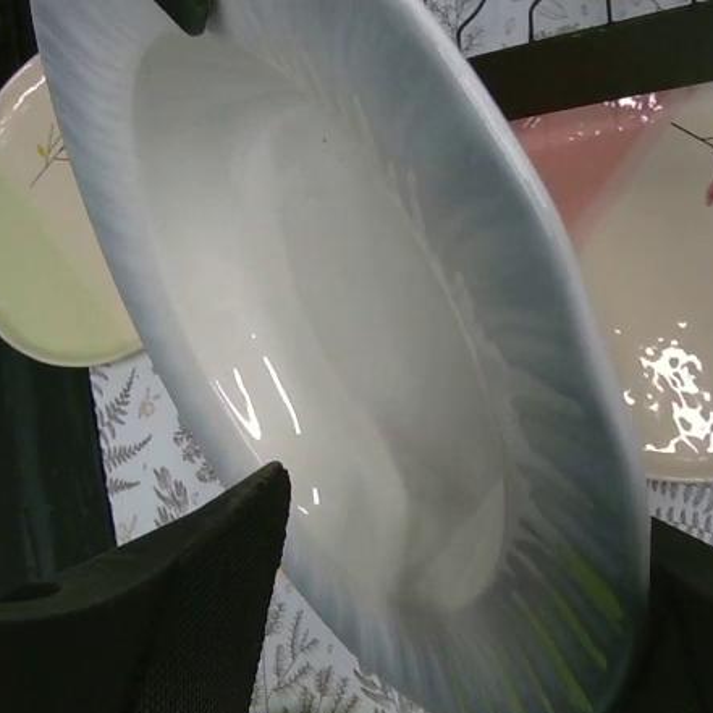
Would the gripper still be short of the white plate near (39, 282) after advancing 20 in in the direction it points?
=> no
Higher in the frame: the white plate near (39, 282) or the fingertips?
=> the white plate near (39, 282)
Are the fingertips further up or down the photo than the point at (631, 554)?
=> up
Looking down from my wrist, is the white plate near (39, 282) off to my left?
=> yes
